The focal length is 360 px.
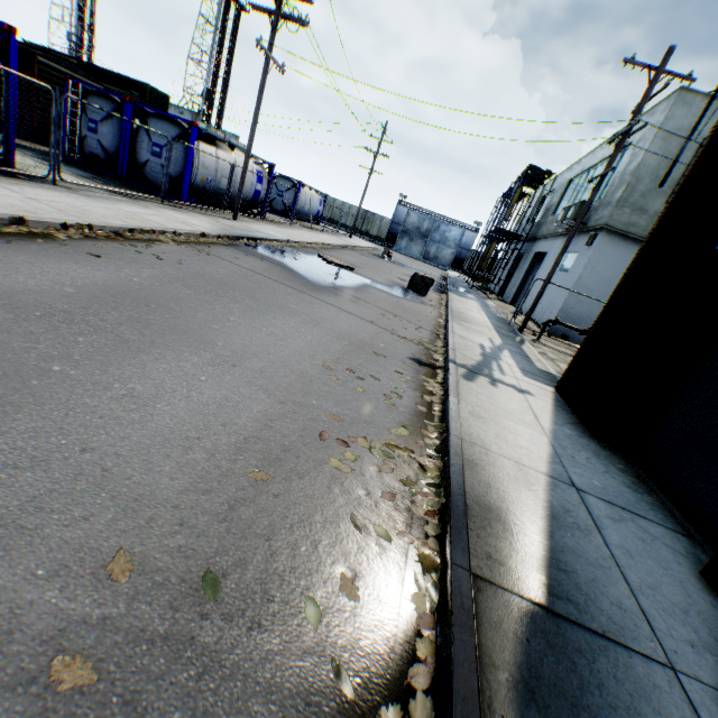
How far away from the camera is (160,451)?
2707 mm

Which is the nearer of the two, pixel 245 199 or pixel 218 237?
pixel 218 237

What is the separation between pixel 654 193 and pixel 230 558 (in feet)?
62.2

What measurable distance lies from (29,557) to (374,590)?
1868mm

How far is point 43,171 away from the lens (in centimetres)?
1066

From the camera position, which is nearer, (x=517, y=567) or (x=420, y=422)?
(x=517, y=567)

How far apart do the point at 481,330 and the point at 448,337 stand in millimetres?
3060

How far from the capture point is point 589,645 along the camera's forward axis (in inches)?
86.7

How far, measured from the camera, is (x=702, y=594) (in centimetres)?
305

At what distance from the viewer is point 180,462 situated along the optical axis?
105 inches

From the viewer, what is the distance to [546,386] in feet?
25.6

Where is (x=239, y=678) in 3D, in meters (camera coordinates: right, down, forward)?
(-0.55, 1.46, 1.65)

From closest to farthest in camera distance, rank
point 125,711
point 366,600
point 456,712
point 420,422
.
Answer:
point 125,711 → point 456,712 → point 366,600 → point 420,422

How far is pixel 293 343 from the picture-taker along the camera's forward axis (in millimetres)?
5574

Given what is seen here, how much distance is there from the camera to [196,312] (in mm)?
5395

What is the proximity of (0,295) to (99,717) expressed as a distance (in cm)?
440

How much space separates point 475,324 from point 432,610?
1092cm

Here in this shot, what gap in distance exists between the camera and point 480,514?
300 cm

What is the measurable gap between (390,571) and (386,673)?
607mm

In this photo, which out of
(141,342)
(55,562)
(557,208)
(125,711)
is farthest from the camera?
(557,208)

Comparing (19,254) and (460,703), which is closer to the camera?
(460,703)

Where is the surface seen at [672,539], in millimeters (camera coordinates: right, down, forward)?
(3245, 1863, 3715)

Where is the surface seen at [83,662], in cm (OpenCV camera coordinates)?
(-115, 127, 150)
